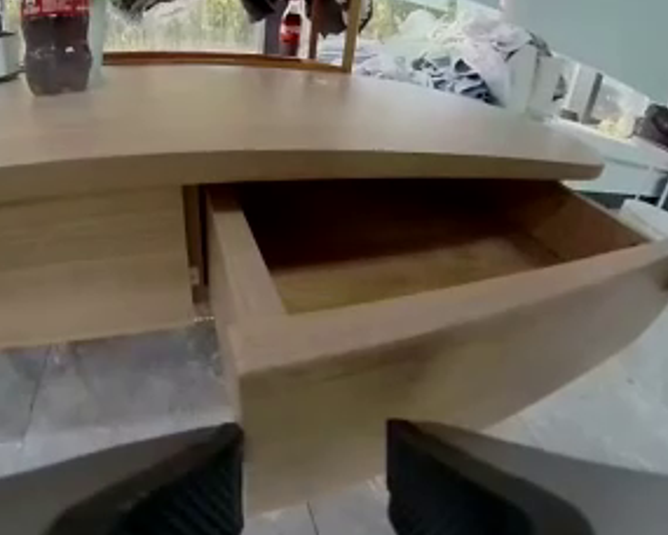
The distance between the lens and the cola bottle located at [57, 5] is 20 centimetres.
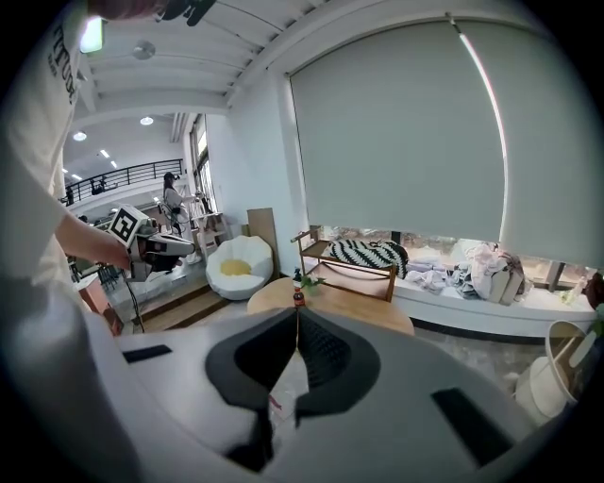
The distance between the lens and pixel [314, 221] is 156 centimetres.
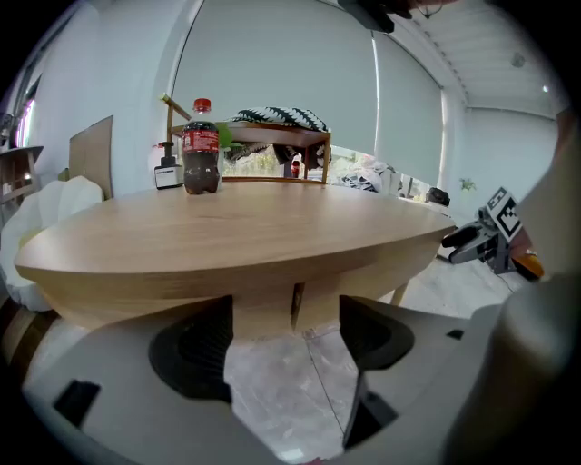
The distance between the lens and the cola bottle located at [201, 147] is 17 centimetres.
